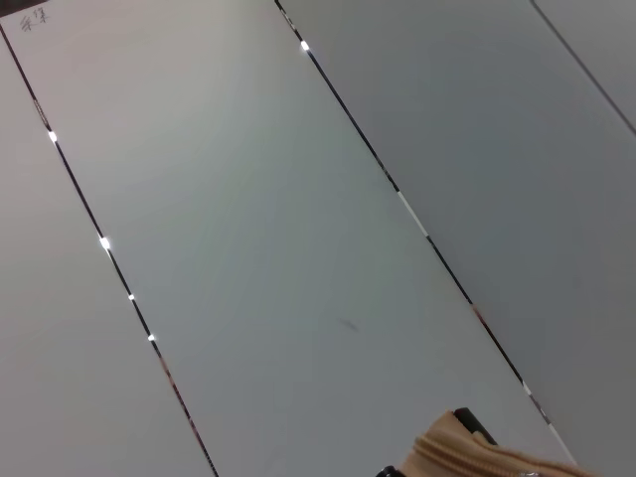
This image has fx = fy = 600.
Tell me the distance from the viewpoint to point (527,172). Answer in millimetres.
685 mm.

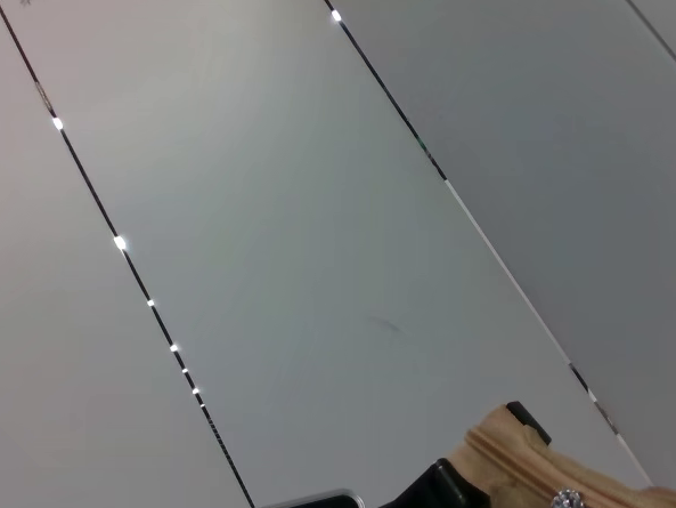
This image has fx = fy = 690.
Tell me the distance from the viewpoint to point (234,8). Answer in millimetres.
986 mm.

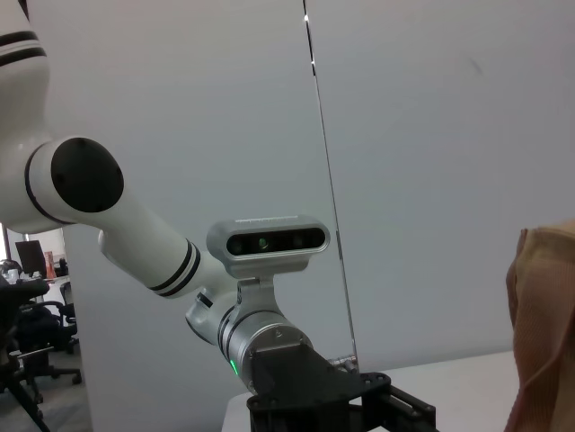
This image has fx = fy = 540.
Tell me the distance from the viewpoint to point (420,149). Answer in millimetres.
823 mm.

